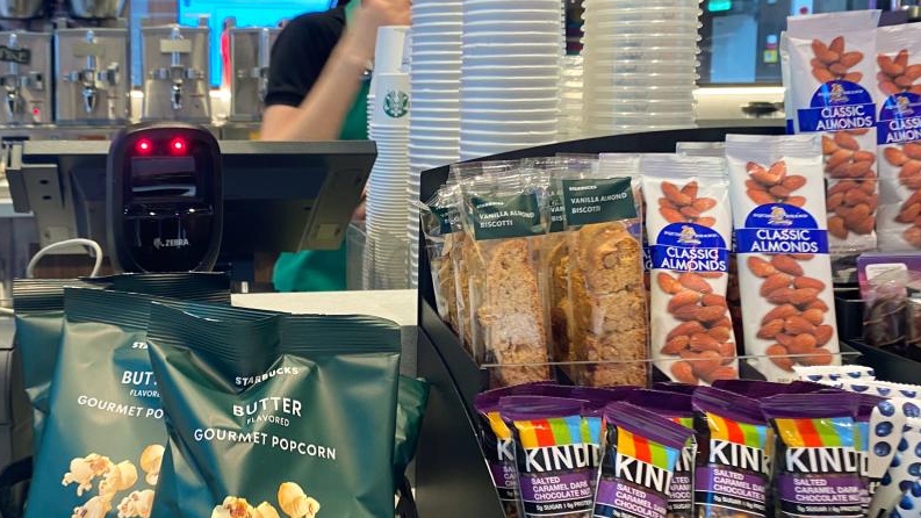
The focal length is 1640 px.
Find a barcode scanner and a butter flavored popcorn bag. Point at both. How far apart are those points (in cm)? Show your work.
Barcode scanner: at (165, 199), depth ~ 124.9 cm
Butter flavored popcorn bag: at (271, 477), depth ~ 97.1 cm
Offset in the image plane ~ 21.4 cm
Depth offset = 124.9 - 97.1 = 27.8 cm
Distance = sqrt(offset in the image plane**2 + depth offset**2) = sqrt(21.4**2 + 27.8**2) = 35.1 cm
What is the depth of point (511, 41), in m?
1.256
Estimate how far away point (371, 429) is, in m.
0.987
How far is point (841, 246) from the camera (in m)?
1.195
